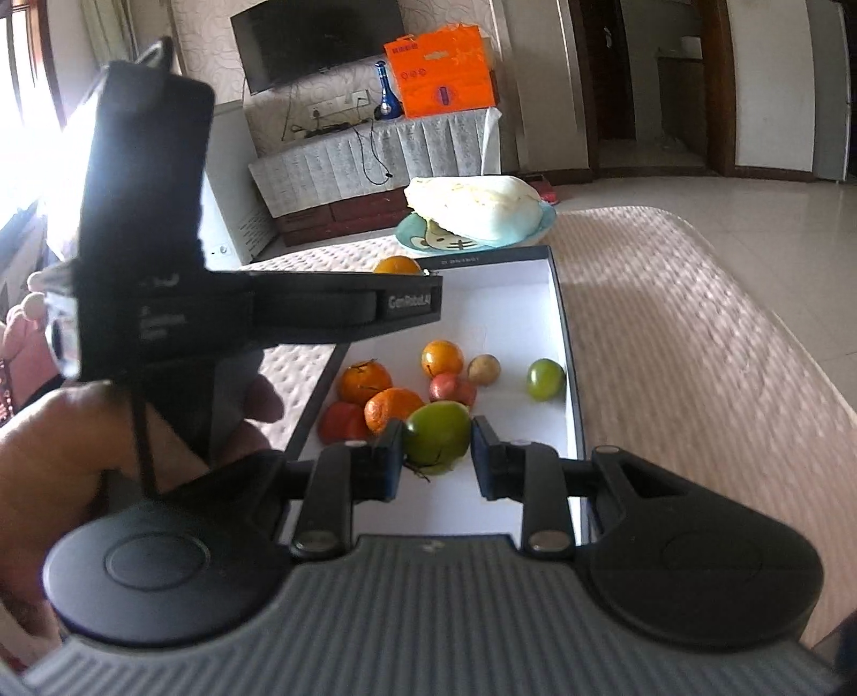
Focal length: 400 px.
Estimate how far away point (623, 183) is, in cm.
201.7
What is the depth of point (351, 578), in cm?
4.7
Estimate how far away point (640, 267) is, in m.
0.39
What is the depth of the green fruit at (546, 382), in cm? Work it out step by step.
True span ≈ 2.8 cm
Opposite edges: (546, 358), (546, 400)
Apparent span = 400 − 358 = 42 px
Depth = focal length × true span / apparent span = 400 × 2.8 / 42 = 26.7 cm
